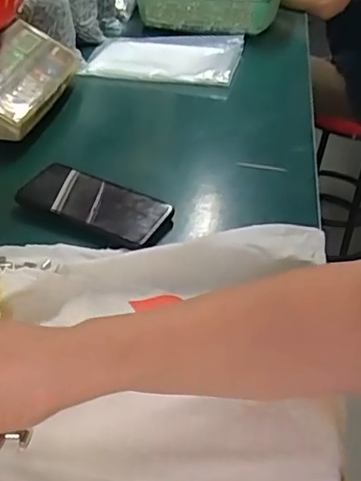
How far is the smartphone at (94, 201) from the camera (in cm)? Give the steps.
Opposite edges: (27, 181), (160, 230)
Physical span parallel to the image plane ≈ 15.1 cm
Apparent span = √((160 - 27)² + (230 - 181)²) = 142 px
Focal length ≈ 540 px
Distance from the camera = focal length × physical span / apparent span = 540 × 15.1 / 142 = 57.4 cm
